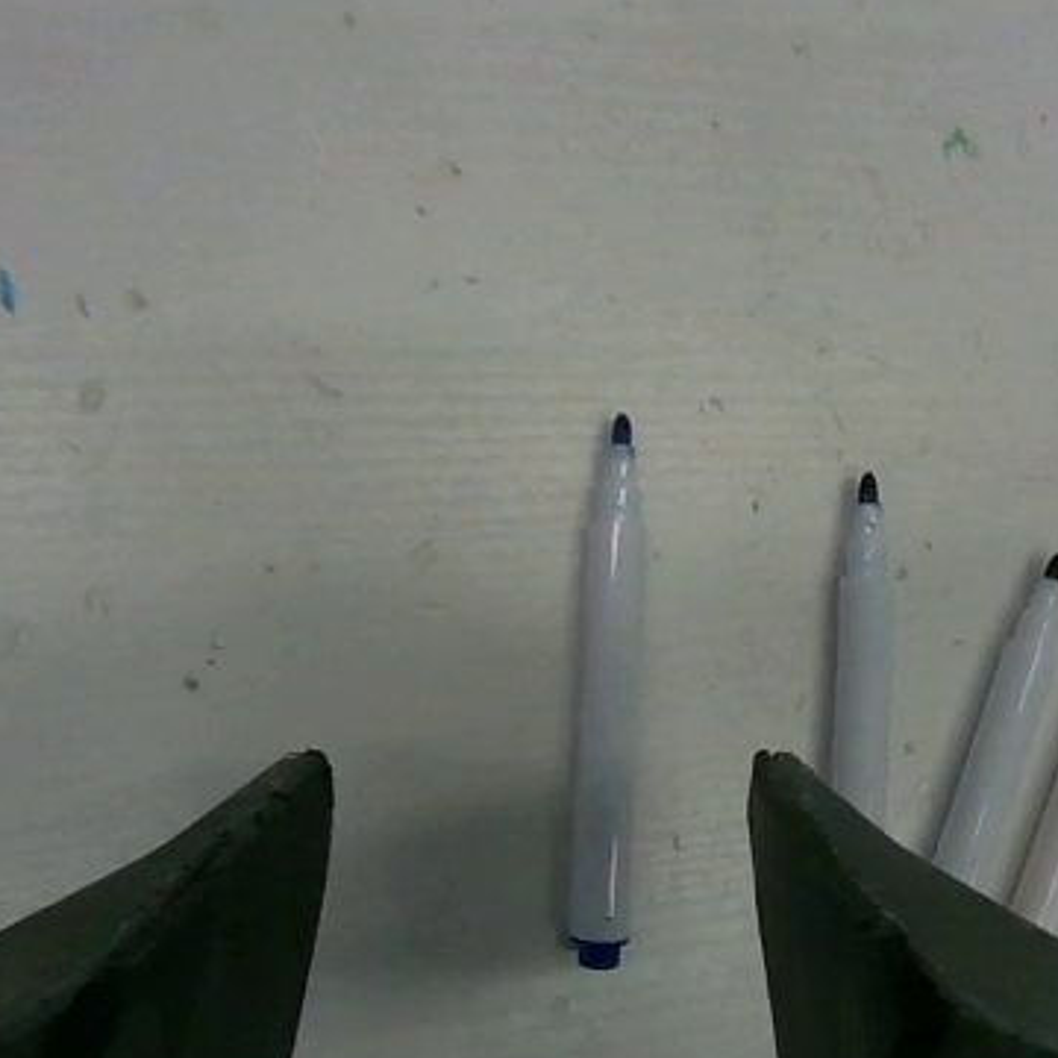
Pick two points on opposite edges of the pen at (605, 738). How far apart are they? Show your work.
Real span ≈ 9.0 cm
Opposite edges: (596, 968), (620, 416)
Span in pixels = √((620 − 596)² + (968 − 416)²) = 553 px
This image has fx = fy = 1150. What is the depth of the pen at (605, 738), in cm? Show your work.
Distance = focal length × real span ÷ span in pixels = 1150 × 9.0 ÷ 553 = 18.7 cm
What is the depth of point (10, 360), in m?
0.169
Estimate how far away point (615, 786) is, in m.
0.188
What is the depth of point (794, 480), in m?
0.196
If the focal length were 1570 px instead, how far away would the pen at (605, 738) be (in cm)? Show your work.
Distance = focal length × real span ÷ span in pixels = 1570 × 9.0 ÷ 553 = 25.6 cm
